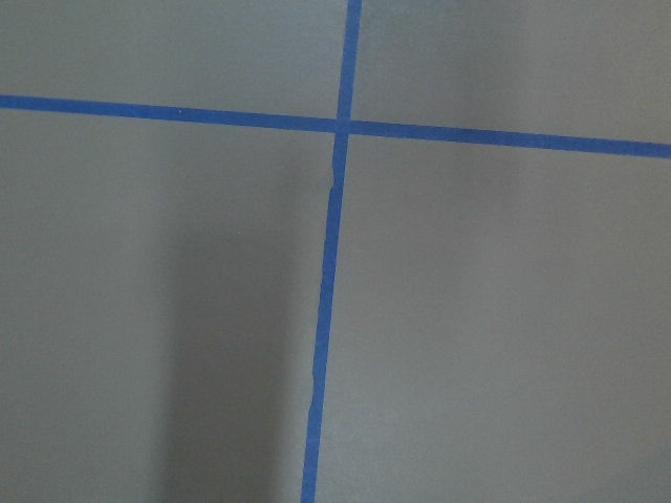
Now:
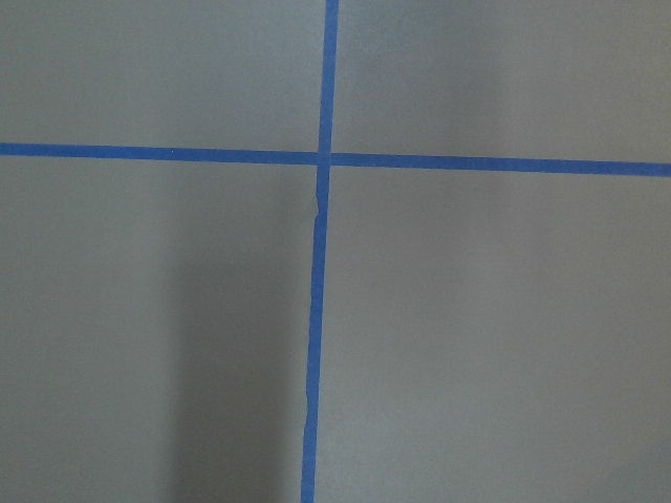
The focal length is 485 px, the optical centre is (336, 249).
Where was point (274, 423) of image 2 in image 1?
[277, 404]
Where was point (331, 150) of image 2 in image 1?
[351, 117]
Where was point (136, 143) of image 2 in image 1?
[140, 99]
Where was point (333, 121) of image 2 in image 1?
[354, 85]
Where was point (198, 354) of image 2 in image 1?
[200, 328]
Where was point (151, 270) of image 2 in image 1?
[153, 238]
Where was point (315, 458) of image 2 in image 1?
[319, 441]
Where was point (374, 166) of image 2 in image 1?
[396, 136]
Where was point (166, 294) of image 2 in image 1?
[168, 264]
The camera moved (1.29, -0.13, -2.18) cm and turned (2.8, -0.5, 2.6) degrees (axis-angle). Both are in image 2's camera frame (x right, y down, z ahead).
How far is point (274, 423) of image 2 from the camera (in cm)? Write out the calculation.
Same point in image 1: (277, 404)
Lens distortion: small
Without the rotation = (277, 404) rotated by (-2.8, 0.5, -2.6) degrees = (288, 433)
Disparity in x = 288 - 274 = 14 px
Pixels from centre = 288 - 336 = -48 px
Depth = (focal length * move right - pixels from centre * move ahead) / disparity = (485 * 1.29 - (-48) * (-2.18)) / 14 = (625.65 - 104.64) / 14 = 521.01 / 14 = 37.2 cm
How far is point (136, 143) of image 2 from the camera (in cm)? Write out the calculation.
Same point in image 1: (140, 99)
Lens distortion: small
Without the rotation = (140, 99) rotated by (-2.8, 0.5, -2.6) degrees = (142, 134)
Disparity in y = 134 - 143 = -9 px, too small to triangulate
Depth: about 38.3 cm
